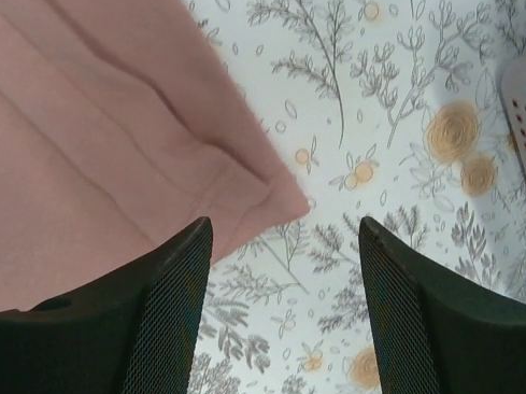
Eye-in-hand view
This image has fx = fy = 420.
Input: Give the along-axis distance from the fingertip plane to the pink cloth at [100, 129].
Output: 0.07m
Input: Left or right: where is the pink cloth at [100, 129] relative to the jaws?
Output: Left
